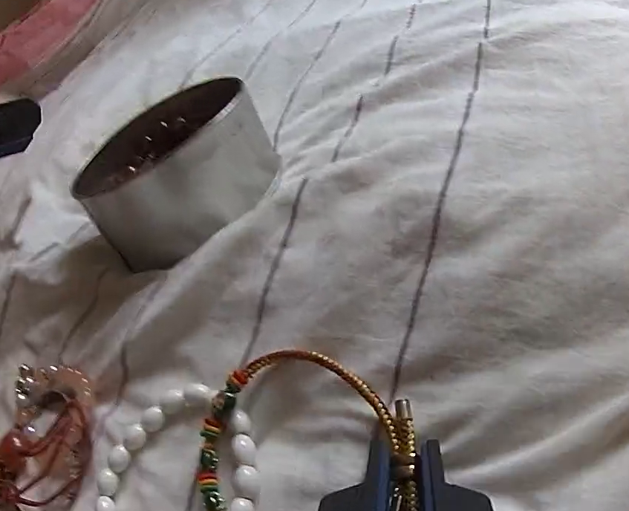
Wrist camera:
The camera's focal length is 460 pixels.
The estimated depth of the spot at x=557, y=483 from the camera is nine centimetres.
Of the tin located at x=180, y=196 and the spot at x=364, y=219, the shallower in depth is the spot at x=364, y=219.
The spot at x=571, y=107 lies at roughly seventeen centimetres from the camera.
